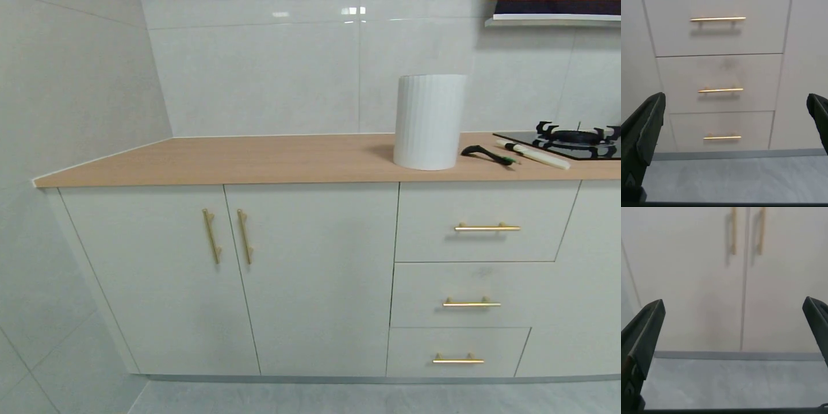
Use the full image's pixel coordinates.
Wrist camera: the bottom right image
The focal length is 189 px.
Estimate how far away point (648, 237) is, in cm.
59.9
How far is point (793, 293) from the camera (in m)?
0.694
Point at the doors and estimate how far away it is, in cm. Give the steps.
Position in the image: (709, 282)
Opposite edges: (634, 279), (742, 279)
Size in pixels = 742 − 634 = 108 px
Actual size ≈ 39.2 cm
Distance = focal length × actual size ÷ size in pixels = 189 × 39.2 ÷ 108 = 68.6 cm
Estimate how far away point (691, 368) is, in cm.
92.4
